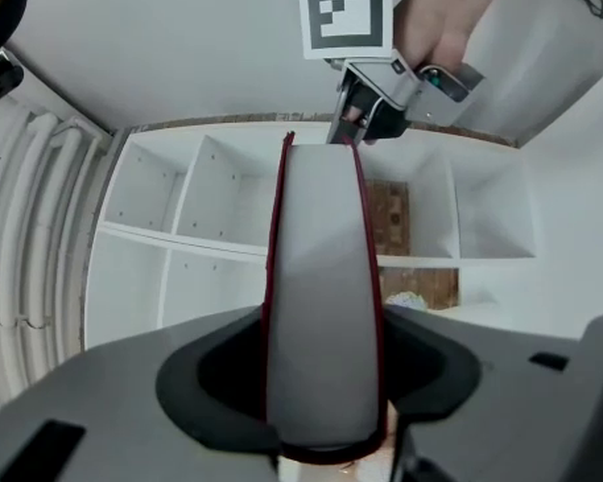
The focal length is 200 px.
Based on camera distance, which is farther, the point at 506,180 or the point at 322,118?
the point at 322,118

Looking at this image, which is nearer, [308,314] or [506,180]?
[308,314]

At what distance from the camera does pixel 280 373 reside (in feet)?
0.300

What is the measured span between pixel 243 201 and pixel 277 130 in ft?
1.023

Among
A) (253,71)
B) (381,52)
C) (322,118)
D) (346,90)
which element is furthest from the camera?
(322,118)

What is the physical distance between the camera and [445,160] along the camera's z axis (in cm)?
34.4

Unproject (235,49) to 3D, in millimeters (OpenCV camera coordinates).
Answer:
(-238, -617, 464)

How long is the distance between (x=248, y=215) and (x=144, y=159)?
41.4cm

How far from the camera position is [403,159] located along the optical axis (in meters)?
0.451

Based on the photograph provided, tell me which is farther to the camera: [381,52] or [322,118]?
[322,118]

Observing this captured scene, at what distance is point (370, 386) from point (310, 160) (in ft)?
0.428

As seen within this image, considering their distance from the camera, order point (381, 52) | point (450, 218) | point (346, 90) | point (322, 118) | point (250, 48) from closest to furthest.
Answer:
point (381, 52) → point (346, 90) → point (450, 218) → point (250, 48) → point (322, 118)

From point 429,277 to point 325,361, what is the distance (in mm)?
666

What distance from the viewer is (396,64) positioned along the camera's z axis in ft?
0.310

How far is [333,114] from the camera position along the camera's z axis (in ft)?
2.383

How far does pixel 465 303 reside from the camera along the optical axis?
508mm

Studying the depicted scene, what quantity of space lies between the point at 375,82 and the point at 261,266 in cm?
57.3

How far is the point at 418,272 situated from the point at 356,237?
0.632 m

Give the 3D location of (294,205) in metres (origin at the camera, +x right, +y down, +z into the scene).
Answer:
(-0.004, -0.020, 0.113)

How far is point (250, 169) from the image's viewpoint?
62.2 centimetres

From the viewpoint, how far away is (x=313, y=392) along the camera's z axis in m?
0.087

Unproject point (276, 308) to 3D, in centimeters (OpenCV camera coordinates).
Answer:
(-1.3, 3.5, 10.3)

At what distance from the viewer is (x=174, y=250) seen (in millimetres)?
410
